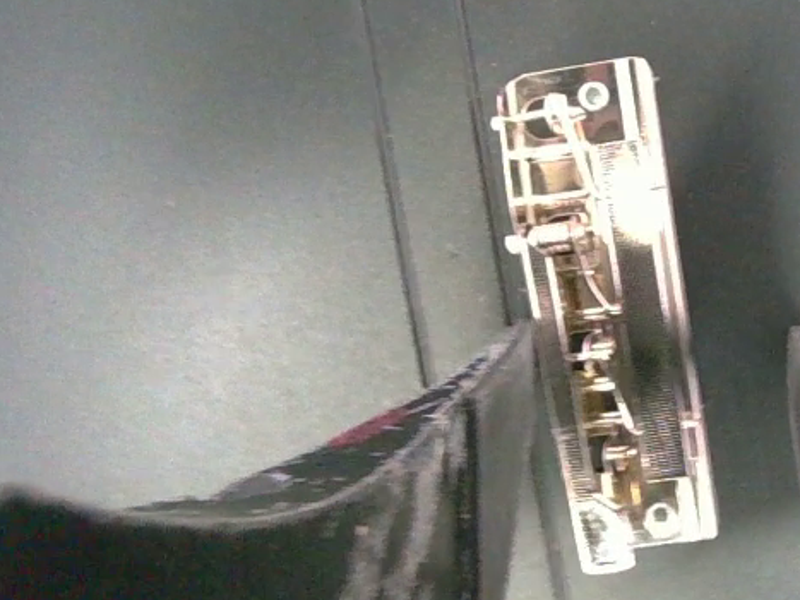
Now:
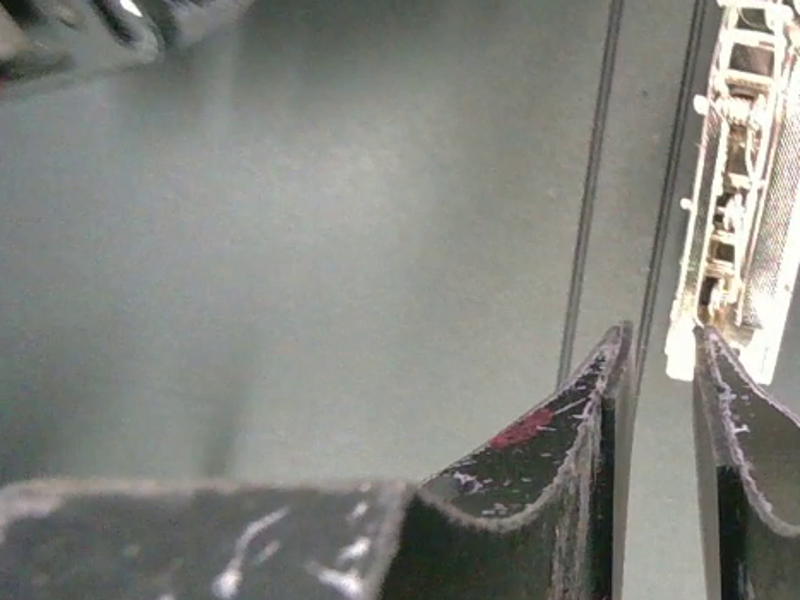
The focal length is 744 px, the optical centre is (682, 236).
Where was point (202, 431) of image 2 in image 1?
out of view
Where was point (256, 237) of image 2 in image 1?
out of view
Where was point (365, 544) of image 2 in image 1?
on the gripper
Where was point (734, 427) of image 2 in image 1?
on the gripper
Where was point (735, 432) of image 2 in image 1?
on the gripper
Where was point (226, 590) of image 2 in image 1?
on the gripper
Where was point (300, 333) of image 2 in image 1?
out of view
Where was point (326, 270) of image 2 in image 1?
out of view
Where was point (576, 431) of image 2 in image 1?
on the gripper
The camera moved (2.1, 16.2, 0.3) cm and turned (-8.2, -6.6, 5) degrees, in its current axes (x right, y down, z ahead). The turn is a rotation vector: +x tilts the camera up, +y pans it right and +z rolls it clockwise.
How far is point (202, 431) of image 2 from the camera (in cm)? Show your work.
In image 1: out of view, so can't triangulate
Depth ≈ 22.1 cm
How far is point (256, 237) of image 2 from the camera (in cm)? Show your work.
In image 1: out of view, so can't triangulate
Depth ≈ 20.3 cm
